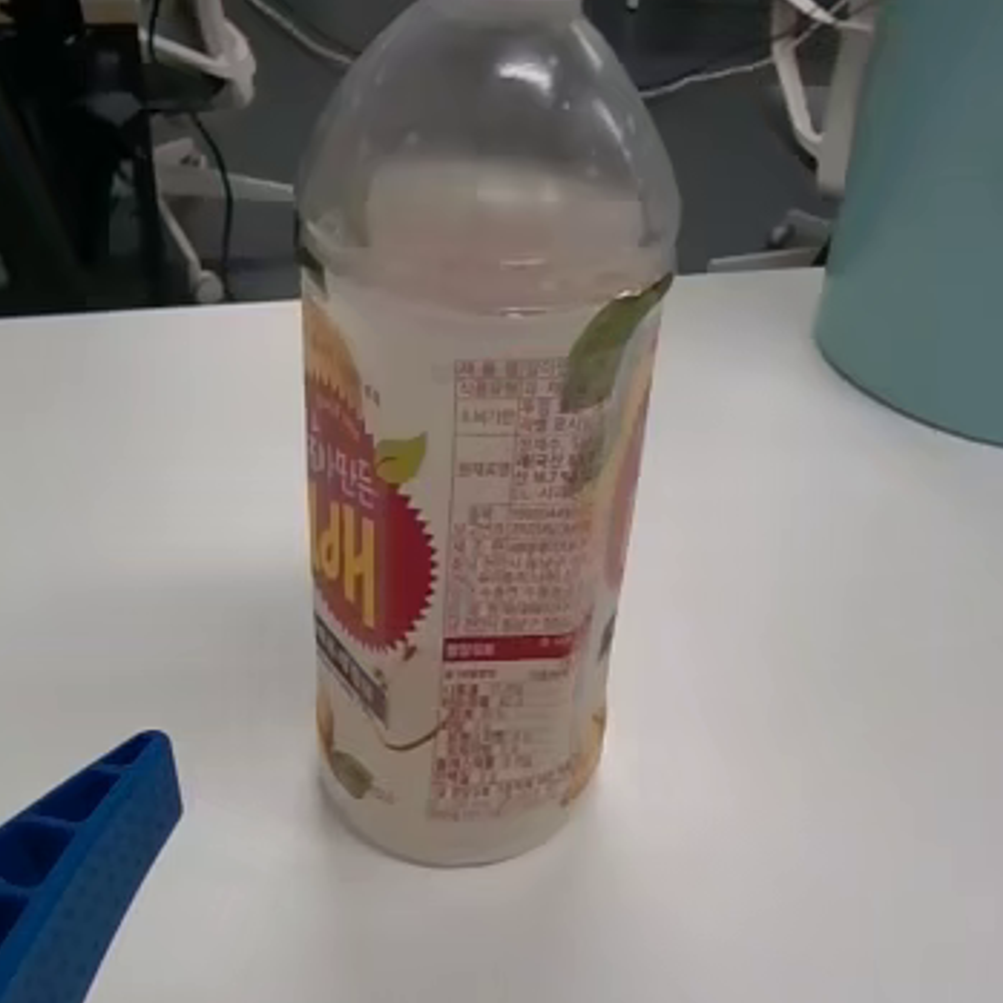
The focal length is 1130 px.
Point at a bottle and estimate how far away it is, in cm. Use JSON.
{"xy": [487, 346], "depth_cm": 18.2}
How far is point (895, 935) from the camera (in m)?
0.243
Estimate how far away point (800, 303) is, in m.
0.519
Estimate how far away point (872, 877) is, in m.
0.255
